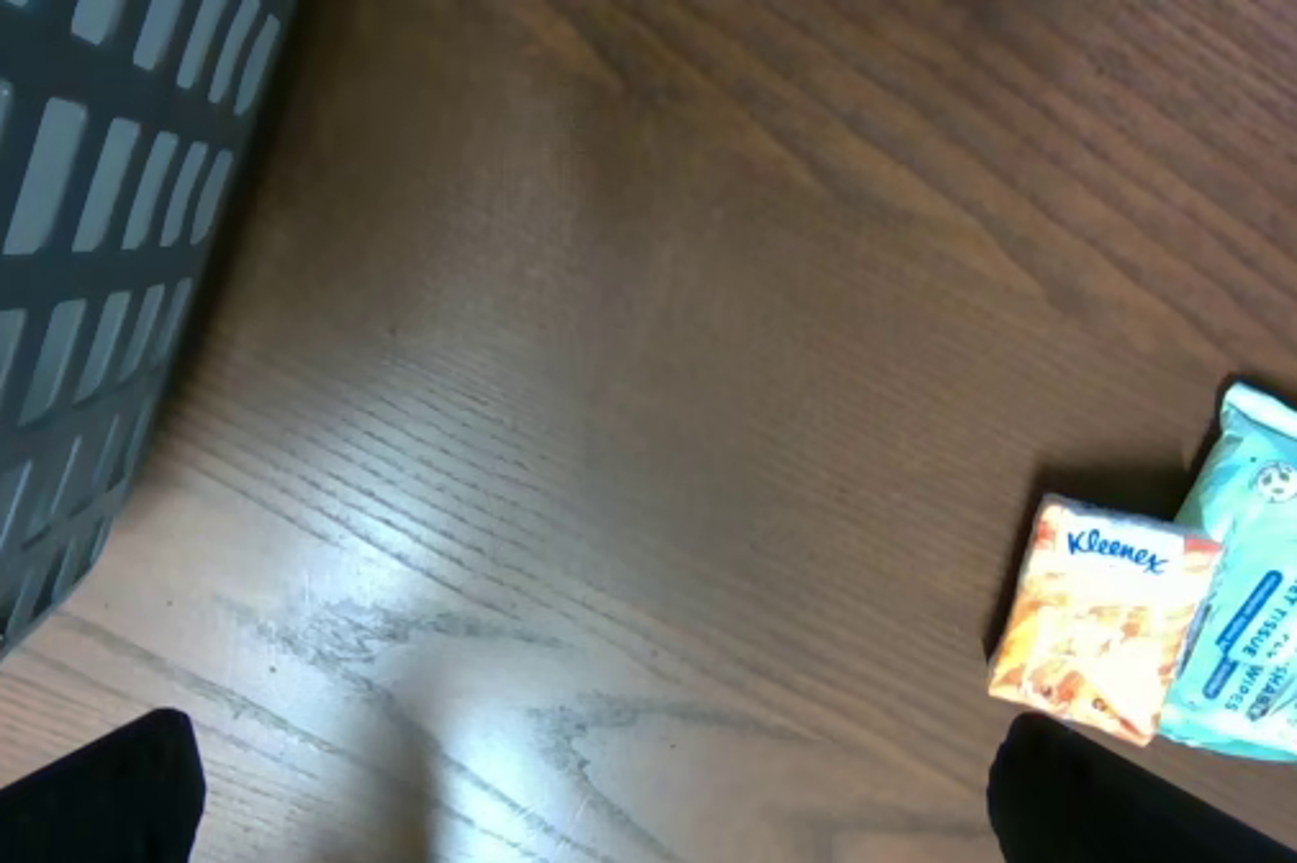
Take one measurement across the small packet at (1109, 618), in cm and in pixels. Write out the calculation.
Actual size ≈ 5.8 cm
Opposite edges: (1018, 588), (1182, 643)
Size in the image = √((1182 − 1018)² + (643 − 588)²) = 173 px
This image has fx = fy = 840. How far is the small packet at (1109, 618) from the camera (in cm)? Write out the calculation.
Depth = focal length × actual size ÷ size in the image = 840 × 5.8 ÷ 173 = 28.2 cm
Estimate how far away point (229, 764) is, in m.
0.319
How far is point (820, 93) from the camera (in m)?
0.271
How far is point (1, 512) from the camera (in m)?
0.175
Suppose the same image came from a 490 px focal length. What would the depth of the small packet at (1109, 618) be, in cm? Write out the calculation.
Depth = focal length × actual size ÷ size in the image = 490 × 5.8 ÷ 173 = 16.4 cm
